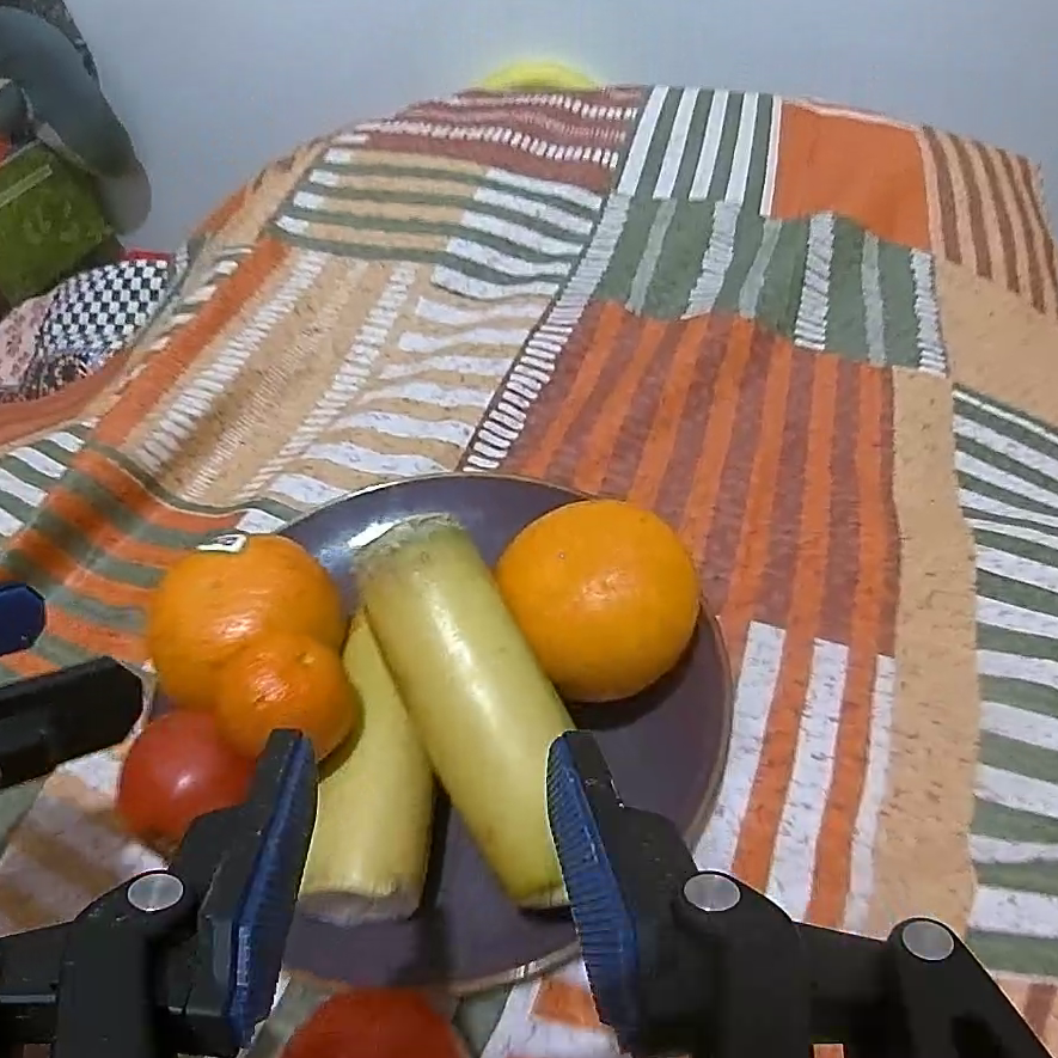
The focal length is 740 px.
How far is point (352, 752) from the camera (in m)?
0.20
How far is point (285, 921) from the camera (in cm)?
8.7
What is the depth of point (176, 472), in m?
0.35
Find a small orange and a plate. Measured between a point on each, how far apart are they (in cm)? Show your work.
Small orange: pixel (597, 583), depth ≈ 20.6 cm
Plate: pixel (662, 740), depth ≈ 21.1 cm
Difference in the image plane ≈ 5.3 cm
Depth difference = 21.1 − 20.6 = 0.5 cm
Total distance = √(difference in the image plane² + depth difference²) = √(5.3² + 0.5²) = 5.3 cm
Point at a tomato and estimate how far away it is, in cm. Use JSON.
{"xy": [178, 772], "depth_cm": 19.0}
